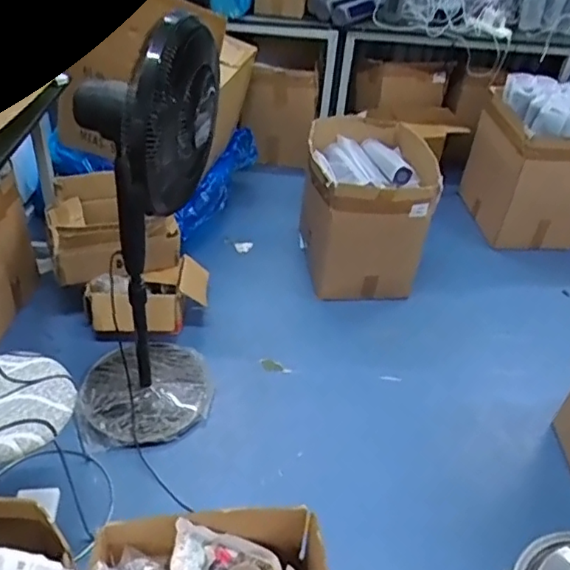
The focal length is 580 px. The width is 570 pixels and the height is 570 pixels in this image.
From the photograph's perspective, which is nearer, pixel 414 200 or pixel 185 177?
pixel 185 177

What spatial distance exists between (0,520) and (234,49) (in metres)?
1.951

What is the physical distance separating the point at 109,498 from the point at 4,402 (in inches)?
18.66

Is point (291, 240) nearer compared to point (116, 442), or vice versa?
point (116, 442)

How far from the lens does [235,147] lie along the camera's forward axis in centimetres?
281.7

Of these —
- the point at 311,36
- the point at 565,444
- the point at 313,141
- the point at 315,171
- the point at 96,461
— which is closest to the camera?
the point at 96,461

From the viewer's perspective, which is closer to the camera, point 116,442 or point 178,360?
point 116,442

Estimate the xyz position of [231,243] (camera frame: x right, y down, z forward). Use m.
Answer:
(-0.241, -0.185, 2.589)

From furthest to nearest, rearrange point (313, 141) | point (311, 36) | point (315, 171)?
point (311, 36)
point (313, 141)
point (315, 171)

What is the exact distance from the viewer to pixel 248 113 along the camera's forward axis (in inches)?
110.67

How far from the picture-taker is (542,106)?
2.293 metres

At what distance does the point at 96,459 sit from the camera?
5.499 feet

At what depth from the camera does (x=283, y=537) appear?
3.551 feet

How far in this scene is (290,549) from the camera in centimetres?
109.3

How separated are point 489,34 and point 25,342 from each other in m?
2.338

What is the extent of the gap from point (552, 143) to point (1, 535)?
2.269 metres

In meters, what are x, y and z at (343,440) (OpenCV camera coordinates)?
(0.231, 0.608, 2.277)

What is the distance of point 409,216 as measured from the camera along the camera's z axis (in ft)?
6.777

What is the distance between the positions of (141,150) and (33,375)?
606mm

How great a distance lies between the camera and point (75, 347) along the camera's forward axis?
81.03 inches

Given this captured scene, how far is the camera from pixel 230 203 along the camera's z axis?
2604 mm

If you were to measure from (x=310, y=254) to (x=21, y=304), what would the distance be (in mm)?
1135

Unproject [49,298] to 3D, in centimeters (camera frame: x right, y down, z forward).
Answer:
(-89.8, 5.0, 219.7)
